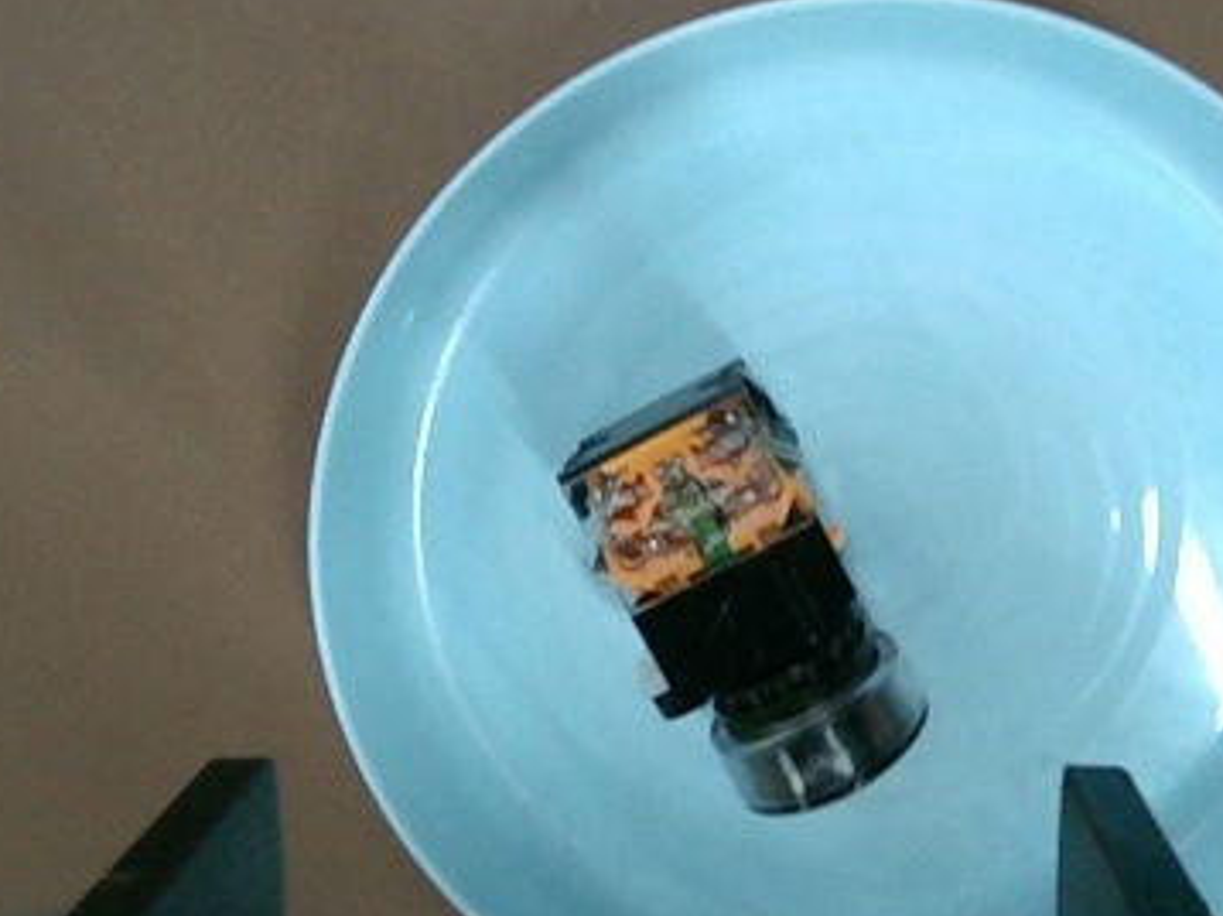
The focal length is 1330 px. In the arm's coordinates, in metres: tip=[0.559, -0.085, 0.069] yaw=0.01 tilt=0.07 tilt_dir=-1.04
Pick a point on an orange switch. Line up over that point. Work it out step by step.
Orange switch: pixel (732, 589)
Where the gripper would land: (676, 692)
Offset right in the image ~ 0.009 m
Offset up in the image ~ 0.016 m
Image right, in the arm's axes = (cos(yaw), sin(yaw)) = (cos(0.01), sin(0.01)) = (1.000, 0.010)
Image up, in the arm's axes = (-sin(yaw), cos(yaw)) = (-0.010, 1.000)
Move = offset right * image right + offset up * image up = 0.009 * (1.000, 0.010) + 0.016 * (-0.010, 1.000) = (0.009, 0.016) m
Goal = tip + move = (0.559, -0.085) + (0.009, 0.016) = (0.568, -0.069) m
Distance to move = sqrt(0.009**2 + 0.016**2) = 0.018 m
Lined up already (within 0.02 m)? 0.018 < 0.02, so yes
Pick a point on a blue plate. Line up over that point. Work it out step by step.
Blue plate: pixel (1156, 360)
Where the gripper would land: (676, 692)
Offset right in the image ~ 0.083 m
Offset up in the image ~ 0.046 m
Image right, in the arm's axes = (cos(yaw), sin(yaw)) = (cos(0.01), sin(0.01)) = (1.000, 0.010)
Image up, in the arm's axes = (-sin(yaw), cos(yaw)) = (-0.010, 1.000)
Move = offset right * image right + offset up * image up = 0.083 * (1.000, 0.010) + 0.046 * (-0.010, 1.000) = (0.083, 0.047) m
Goal = tip + move = (0.559, -0.085) + (0.083, 0.047) = (0.642, -0.038) m
Distance to move = sqrt(0.083**2 + 0.047**2) = 0.095 m
Lined up already (within 0.02 m)? 0.095 >= 0.02, so no
